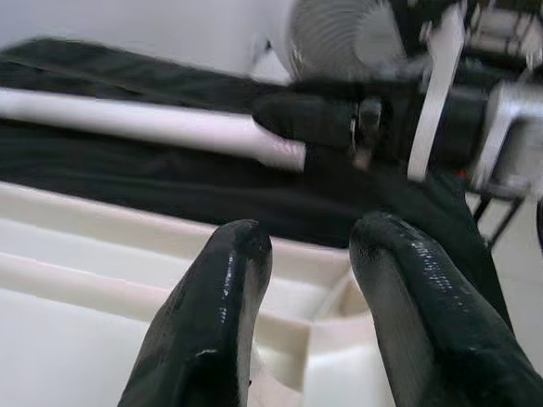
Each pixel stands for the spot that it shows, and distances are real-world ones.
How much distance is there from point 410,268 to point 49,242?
0.24 m

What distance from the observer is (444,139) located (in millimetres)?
176

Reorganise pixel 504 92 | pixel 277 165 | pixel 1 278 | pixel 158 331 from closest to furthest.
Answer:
pixel 158 331 < pixel 504 92 < pixel 1 278 < pixel 277 165

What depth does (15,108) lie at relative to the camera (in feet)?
1.13

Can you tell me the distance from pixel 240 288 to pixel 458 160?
153mm

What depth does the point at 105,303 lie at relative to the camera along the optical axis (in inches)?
8.18

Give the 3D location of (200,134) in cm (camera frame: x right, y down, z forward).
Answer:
(-5.7, -5.7, 30.5)

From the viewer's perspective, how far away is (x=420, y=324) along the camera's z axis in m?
0.06

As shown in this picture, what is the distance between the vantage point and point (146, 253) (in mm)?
240

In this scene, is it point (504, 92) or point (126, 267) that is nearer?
point (504, 92)

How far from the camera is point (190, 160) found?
32.3cm

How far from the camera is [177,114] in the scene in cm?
31.0

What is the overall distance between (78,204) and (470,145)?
0.763ft

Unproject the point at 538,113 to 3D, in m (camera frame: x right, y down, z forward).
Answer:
(0.118, -0.039, 0.159)

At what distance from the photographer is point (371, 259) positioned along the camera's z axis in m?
0.09

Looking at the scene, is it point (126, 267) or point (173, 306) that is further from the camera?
point (126, 267)

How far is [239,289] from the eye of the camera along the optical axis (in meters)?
0.07

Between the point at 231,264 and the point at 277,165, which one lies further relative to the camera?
the point at 277,165

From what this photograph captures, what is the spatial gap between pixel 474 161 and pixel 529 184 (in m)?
0.03

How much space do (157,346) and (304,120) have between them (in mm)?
155

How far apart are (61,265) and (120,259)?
0.110 ft

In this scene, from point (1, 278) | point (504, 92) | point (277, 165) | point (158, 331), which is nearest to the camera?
point (158, 331)

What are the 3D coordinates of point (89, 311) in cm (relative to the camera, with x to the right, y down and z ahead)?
(-10.0, 6.0, 20.5)
